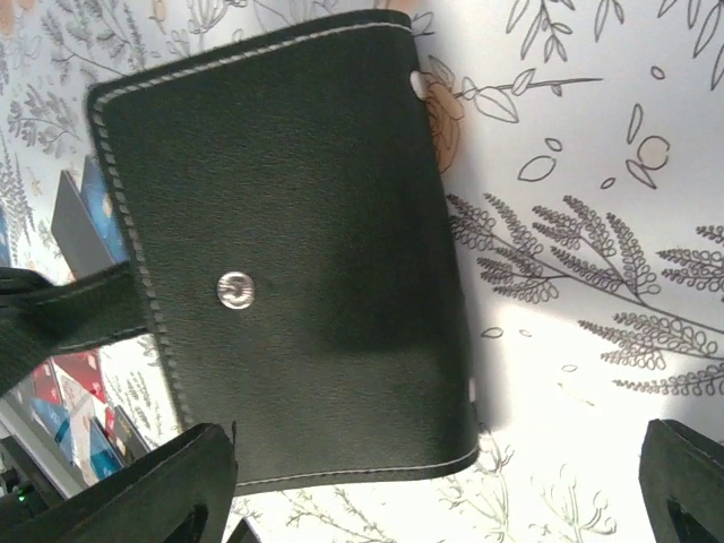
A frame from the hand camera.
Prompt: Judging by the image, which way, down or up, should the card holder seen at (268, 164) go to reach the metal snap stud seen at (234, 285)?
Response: Down

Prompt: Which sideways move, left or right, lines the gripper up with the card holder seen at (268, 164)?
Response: Left

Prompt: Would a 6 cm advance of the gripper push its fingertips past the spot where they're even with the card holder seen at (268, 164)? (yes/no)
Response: Yes

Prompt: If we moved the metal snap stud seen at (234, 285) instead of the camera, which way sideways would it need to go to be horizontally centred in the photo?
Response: Right

